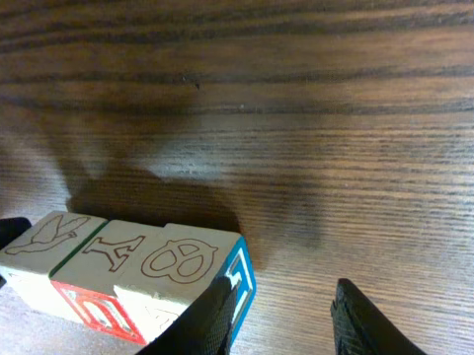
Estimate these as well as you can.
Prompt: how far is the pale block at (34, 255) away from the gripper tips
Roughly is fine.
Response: 92 mm

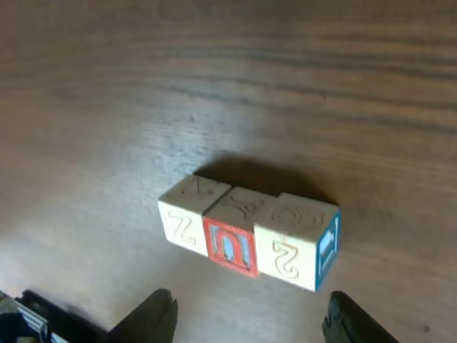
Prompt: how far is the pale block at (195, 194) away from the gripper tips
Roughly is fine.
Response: 109 mm

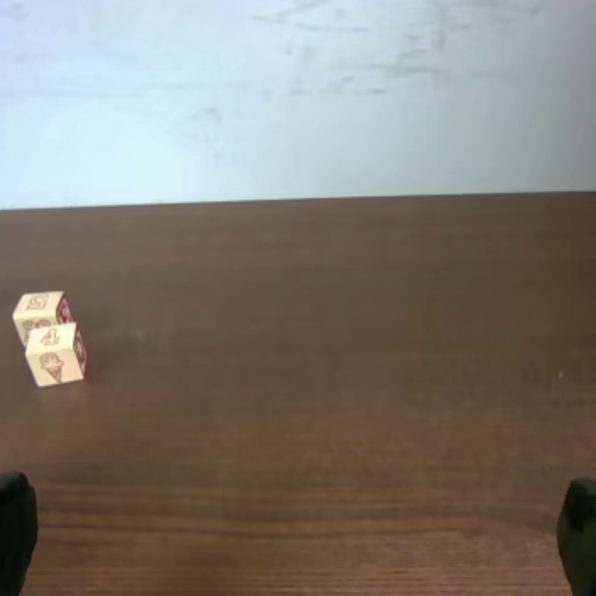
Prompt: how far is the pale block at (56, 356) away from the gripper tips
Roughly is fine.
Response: 309 mm

